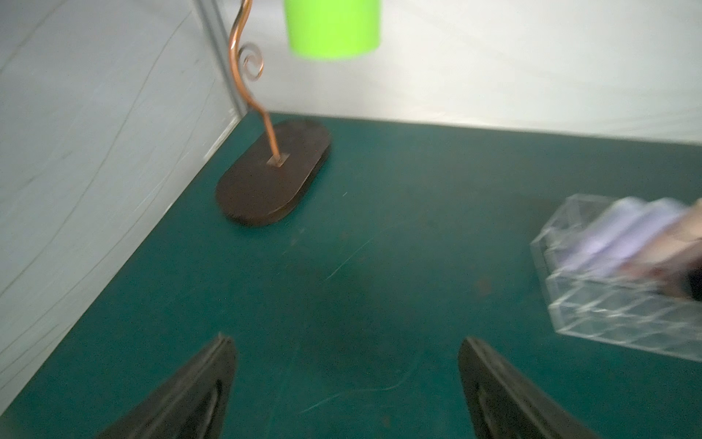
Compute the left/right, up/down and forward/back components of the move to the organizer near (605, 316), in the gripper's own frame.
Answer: 24.0 centimetres to the right, 9.5 centimetres down and 10.0 centimetres forward
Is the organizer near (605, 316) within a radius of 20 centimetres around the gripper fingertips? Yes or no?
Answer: No
